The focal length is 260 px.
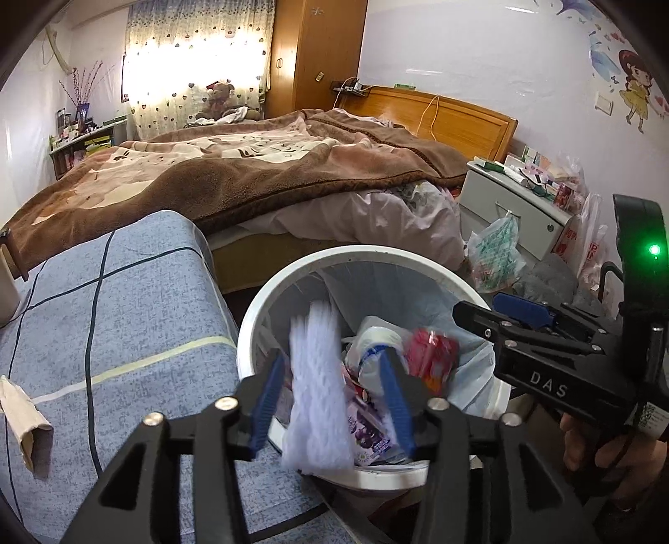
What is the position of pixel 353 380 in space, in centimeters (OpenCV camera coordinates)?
(2.3, 9.5, 25.4)

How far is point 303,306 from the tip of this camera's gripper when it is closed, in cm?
15.3

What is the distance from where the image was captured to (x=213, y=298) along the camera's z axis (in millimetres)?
246

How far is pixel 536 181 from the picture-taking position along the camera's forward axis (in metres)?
0.634

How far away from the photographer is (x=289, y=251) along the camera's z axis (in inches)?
24.21

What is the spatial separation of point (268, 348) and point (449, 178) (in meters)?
0.927

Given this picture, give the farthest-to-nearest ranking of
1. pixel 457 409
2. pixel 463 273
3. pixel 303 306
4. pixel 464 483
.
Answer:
pixel 463 273
pixel 303 306
pixel 457 409
pixel 464 483

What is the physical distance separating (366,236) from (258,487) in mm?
636

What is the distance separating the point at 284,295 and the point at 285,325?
34 mm

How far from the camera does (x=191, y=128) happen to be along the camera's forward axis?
4.246 ft

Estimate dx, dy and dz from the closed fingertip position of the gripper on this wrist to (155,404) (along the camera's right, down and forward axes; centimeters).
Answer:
(-13.0, 5.2, 1.4)

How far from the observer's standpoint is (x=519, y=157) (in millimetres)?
844

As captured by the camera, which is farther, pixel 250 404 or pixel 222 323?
pixel 222 323

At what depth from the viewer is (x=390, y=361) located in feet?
0.341

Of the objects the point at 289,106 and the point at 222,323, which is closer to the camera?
the point at 222,323

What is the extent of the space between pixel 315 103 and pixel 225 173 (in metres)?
1.657

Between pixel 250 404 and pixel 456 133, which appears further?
pixel 456 133

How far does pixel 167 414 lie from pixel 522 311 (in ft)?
0.923

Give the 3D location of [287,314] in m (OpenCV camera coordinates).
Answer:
(-0.045, 0.027, 0.262)

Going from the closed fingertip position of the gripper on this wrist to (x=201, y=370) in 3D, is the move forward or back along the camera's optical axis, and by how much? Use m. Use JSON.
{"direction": "forward", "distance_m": 0.043}

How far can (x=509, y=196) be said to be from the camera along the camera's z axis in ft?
2.038

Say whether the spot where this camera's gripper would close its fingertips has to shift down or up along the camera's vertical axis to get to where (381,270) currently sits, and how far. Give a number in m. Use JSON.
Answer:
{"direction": "up", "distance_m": 0.055}

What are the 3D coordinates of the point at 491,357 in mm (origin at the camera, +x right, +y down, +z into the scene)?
(152, 66, 203)

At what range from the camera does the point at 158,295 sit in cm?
22.3

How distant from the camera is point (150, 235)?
0.297 metres

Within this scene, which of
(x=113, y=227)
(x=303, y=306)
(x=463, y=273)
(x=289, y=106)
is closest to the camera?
(x=303, y=306)

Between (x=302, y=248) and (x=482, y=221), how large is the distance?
613mm
